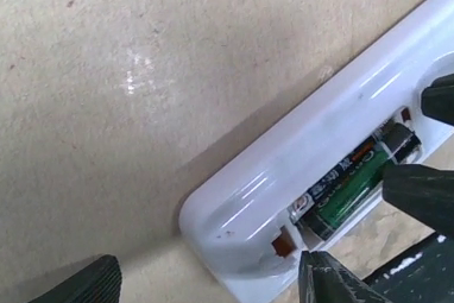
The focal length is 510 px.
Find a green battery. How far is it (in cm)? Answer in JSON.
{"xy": [334, 207], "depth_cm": 15.5}
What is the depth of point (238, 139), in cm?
15.7
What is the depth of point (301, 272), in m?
0.15
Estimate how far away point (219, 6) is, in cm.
13.7
